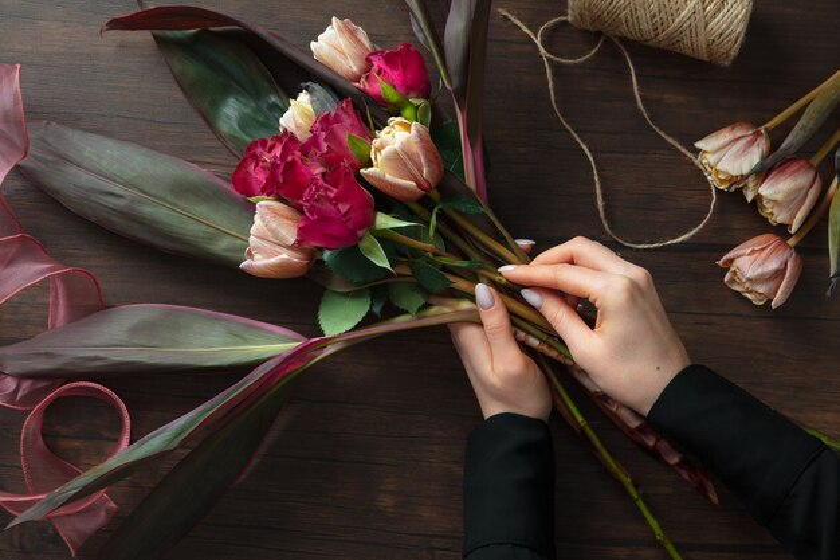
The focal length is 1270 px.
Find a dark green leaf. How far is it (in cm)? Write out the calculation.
Location: (141, 192)
Endpoints: (31, 147), (246, 238)
Size in pixels = √((246 - 31)² + (238 - 147)²) = 233 px
Real size ≈ 21.9 cm
Depth = focal length · real size / size in pixels = 1270 · 21.9 / 233 = 119.4 cm
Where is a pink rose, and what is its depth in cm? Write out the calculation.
Location: (336, 211)
Endpoints: (316, 246), (353, 172)
Size in pixels = √((353 - 316)² + (246 - 172)²) = 83 px
Real size ≈ 6.9 cm
Depth = focal length · real size / size in pixels = 1270 · 6.9 / 83 = 105.6 cm
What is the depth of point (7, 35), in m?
1.285
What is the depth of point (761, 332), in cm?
126.0
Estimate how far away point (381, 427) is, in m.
1.249
